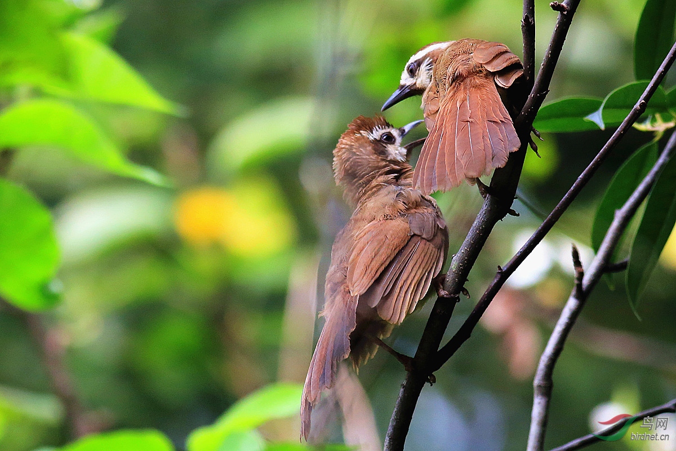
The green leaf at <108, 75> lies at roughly 62.2 cm from the camera.
